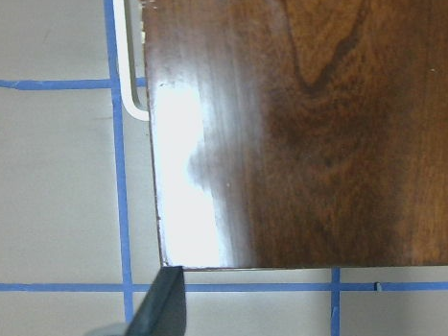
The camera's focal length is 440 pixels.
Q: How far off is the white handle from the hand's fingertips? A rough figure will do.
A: Something like 0.22 m.
